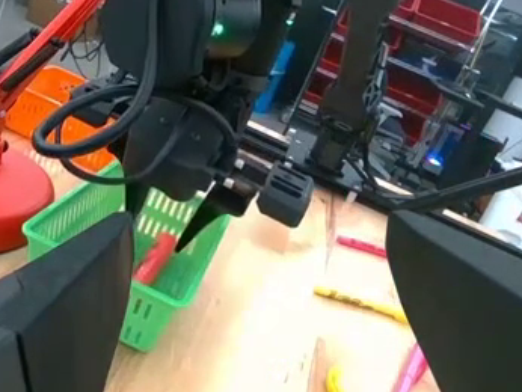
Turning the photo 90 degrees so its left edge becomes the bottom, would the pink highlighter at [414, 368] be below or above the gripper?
Above
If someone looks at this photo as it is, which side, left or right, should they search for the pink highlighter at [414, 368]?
Right
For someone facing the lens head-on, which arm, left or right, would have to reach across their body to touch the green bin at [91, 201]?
Left
